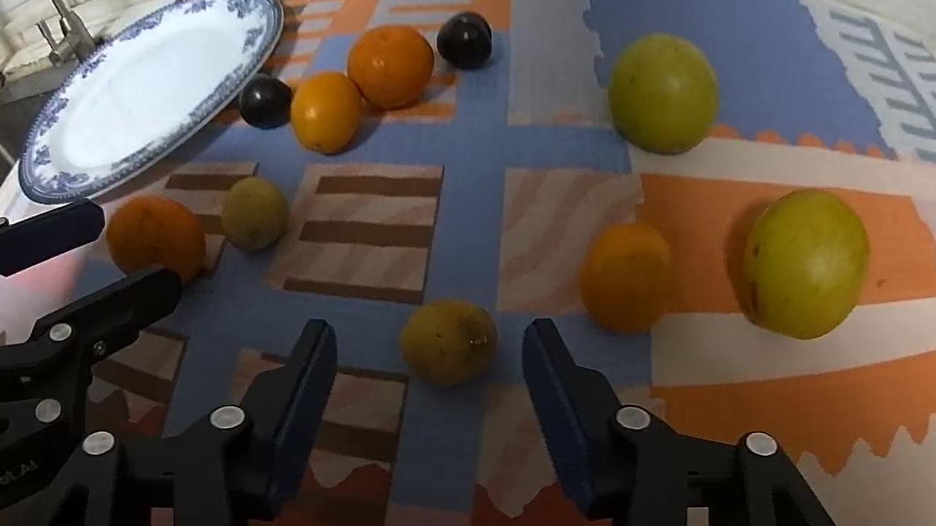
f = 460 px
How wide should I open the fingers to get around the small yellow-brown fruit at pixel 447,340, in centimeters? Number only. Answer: 2.8
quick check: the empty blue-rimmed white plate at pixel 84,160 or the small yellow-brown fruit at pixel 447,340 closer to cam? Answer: small yellow-brown fruit
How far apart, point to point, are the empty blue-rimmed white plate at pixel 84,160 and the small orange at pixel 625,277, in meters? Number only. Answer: 0.295
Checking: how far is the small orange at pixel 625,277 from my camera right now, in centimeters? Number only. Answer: 12.4
